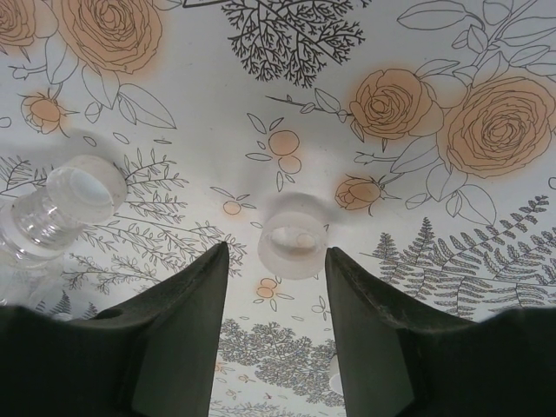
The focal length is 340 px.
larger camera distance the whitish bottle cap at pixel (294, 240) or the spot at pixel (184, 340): The whitish bottle cap at pixel (294, 240)
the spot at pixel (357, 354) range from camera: 8.6 centimetres
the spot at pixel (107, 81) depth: 13.4 centimetres
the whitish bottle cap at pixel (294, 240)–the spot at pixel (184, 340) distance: 9.2 centimetres
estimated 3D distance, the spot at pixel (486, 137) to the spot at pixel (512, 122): 0.9 centimetres
